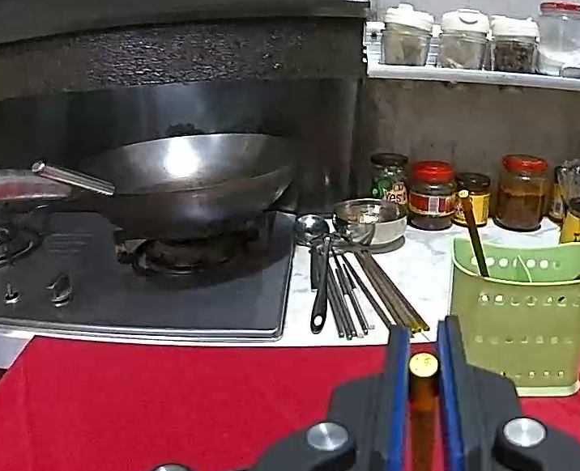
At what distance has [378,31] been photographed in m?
0.771

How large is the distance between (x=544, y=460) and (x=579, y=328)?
15.33 inches

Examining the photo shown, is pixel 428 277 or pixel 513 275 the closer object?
pixel 513 275

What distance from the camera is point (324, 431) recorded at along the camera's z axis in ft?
0.264

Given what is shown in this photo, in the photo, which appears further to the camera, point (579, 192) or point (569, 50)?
point (579, 192)

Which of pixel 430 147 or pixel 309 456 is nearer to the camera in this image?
pixel 309 456

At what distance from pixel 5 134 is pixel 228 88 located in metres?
0.507

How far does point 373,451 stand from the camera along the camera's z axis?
0.257ft

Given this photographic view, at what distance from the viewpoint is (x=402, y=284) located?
67.6cm

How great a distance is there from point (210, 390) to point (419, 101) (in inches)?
24.61

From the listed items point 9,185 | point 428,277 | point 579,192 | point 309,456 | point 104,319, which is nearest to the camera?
point 309,456

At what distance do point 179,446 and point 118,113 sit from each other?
67.7 cm

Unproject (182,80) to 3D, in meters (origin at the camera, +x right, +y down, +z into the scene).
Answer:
(-0.204, -0.274, 0.865)

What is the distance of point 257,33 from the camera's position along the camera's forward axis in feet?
2.716

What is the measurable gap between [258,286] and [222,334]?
4.69 inches

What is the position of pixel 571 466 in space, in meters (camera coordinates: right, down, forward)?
(0.041, 0.037, 0.062)

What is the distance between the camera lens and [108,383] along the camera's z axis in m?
0.478

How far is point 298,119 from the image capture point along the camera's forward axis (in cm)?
87.6

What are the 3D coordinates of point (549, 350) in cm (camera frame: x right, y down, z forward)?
(23.0, 10.7, 39.9)

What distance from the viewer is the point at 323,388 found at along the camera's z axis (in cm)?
46.3

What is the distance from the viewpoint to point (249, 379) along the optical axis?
1.584ft

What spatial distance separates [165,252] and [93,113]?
1.213 ft

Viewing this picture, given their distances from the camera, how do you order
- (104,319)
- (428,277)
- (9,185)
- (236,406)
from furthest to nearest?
(428,277) > (104,319) > (9,185) > (236,406)
